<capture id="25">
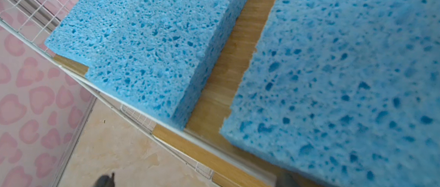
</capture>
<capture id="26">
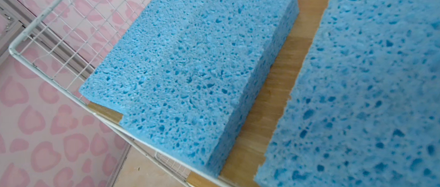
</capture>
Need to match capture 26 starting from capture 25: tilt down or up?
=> up
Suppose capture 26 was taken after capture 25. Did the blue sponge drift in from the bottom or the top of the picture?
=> the top
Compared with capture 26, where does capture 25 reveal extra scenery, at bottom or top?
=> bottom
